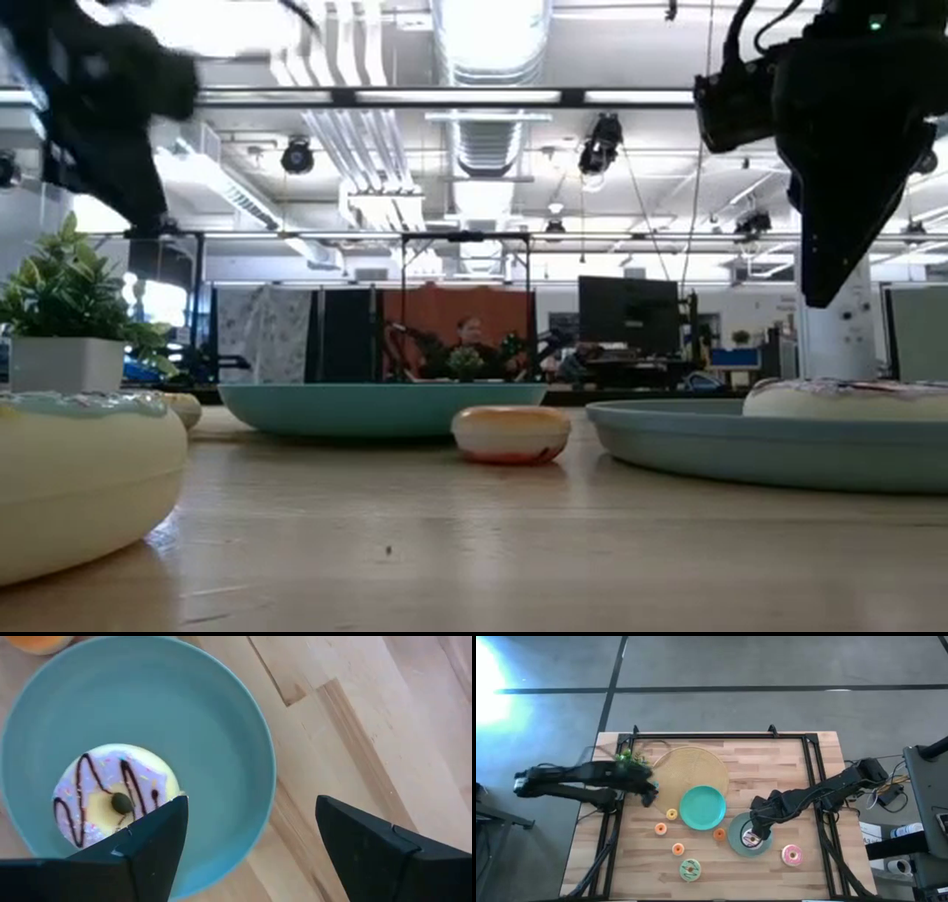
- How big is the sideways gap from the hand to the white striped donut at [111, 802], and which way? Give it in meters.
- left 0.096 m
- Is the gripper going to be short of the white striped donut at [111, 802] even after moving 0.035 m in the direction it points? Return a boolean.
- true
